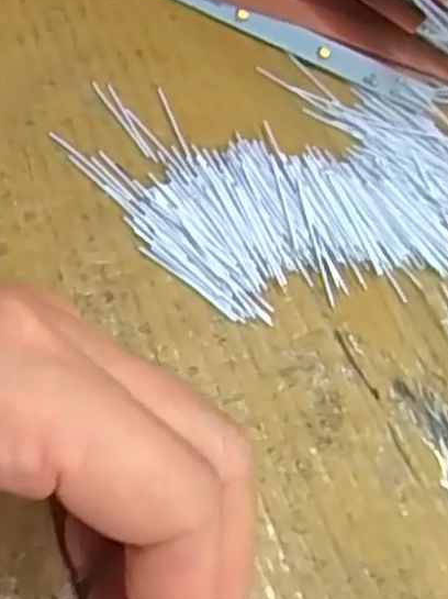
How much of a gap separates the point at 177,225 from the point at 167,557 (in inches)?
4.63

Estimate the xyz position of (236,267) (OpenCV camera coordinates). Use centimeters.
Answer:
(0.4, -0.9, 23.8)

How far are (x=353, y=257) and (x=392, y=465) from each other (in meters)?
0.062

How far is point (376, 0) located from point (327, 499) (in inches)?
6.67

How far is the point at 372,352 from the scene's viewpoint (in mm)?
234

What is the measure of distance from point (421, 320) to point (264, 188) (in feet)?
0.203

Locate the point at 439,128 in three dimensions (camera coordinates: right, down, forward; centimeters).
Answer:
(7.4, -5.9, 27.6)

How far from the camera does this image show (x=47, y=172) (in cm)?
24.9

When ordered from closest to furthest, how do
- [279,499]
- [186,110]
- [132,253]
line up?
[279,499] → [132,253] → [186,110]

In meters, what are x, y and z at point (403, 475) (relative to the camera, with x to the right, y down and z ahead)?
(0.047, 0.046, 0.219)

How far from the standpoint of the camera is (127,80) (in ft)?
0.888

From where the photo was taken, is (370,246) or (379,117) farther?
(379,117)

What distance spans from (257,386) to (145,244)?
54 mm

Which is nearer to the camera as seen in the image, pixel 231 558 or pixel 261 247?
pixel 231 558

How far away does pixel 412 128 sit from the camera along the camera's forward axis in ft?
0.900

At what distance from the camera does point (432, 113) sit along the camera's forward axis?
0.279 metres

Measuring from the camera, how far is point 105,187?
24.7 centimetres

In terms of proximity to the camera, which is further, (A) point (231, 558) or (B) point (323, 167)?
(B) point (323, 167)

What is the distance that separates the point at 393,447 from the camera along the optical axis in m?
0.222

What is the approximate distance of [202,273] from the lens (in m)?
0.236

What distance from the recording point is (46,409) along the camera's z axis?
130mm

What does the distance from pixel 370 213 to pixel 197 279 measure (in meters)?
0.061

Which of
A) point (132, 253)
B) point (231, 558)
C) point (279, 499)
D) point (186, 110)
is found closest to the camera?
point (231, 558)
